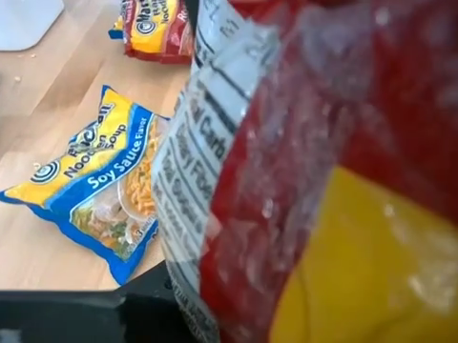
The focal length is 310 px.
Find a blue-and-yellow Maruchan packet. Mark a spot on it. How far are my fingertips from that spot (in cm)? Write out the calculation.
Where the fingertips would meet: pixel (281, 228), depth ≈ 11.0 cm
Blue-and-yellow Maruchan packet: pixel (85, 191), depth ≈ 23.2 cm
Forward = object depth − fingertip depth = 23.2 − 11.0 = 12.2 cm
Right of the fingertips ≈ -13.6 cm
Down from the fingertips ≈ -0.6 cm
Total distance = √(forward² + right² + down²) = √(12.2² + (-13.6)² + (-0.6)²) = 18.3 cm
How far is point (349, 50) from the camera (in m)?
0.054
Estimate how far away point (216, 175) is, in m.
0.063
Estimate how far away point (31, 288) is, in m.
0.227
